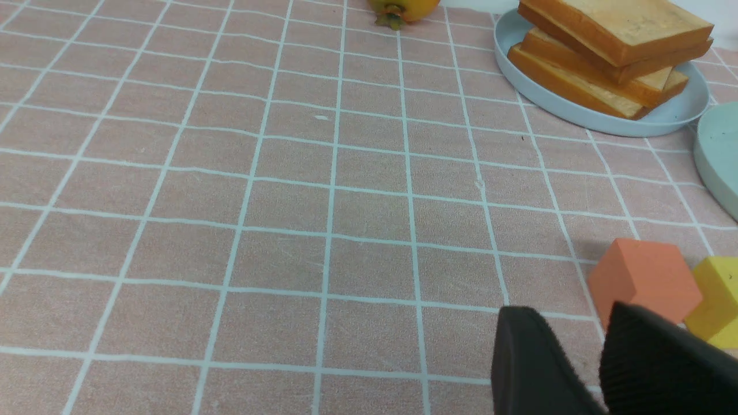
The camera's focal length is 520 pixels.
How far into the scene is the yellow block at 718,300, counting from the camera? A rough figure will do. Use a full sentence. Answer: The yellow block at 718,300 has a depth from the camera of 0.26 m.
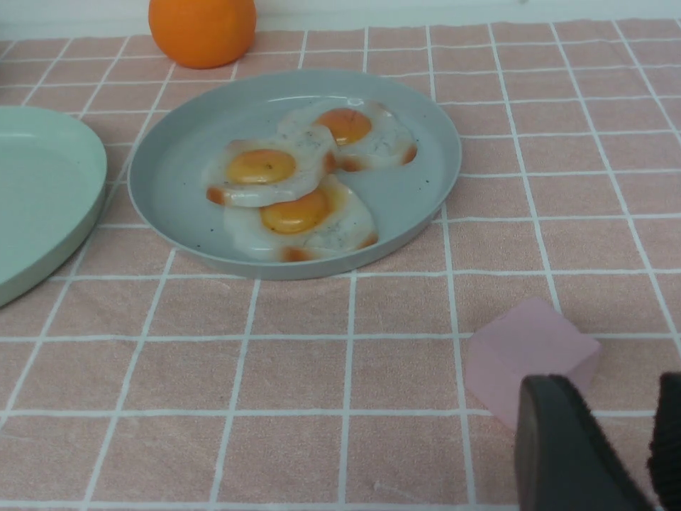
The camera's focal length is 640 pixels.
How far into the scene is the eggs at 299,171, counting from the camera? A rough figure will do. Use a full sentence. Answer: The eggs at 299,171 has a depth from the camera of 0.35 m.
